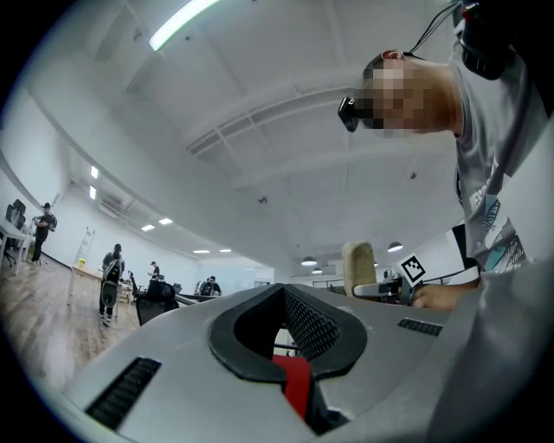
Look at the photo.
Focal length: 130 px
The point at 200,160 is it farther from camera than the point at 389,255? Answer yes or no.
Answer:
no
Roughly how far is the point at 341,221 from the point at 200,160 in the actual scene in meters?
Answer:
5.32 m
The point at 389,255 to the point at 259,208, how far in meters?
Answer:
8.26 m
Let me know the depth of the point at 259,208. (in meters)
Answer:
4.55 m
